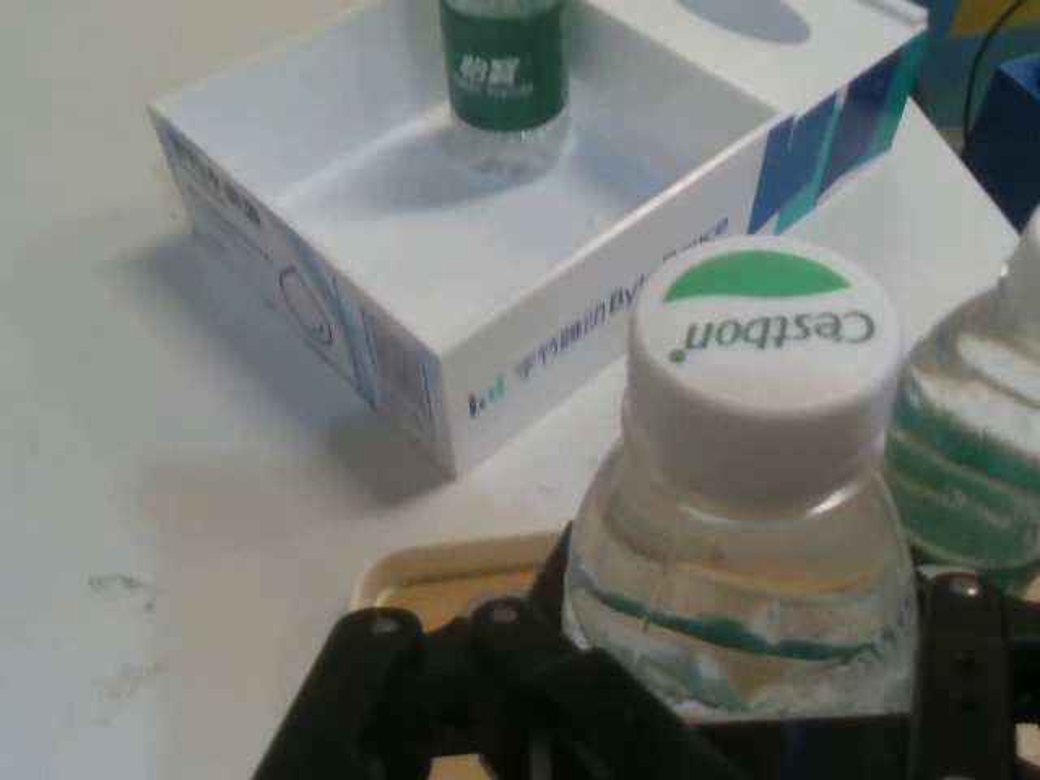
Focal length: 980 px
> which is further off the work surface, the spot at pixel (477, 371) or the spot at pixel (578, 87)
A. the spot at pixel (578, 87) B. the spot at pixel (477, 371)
B
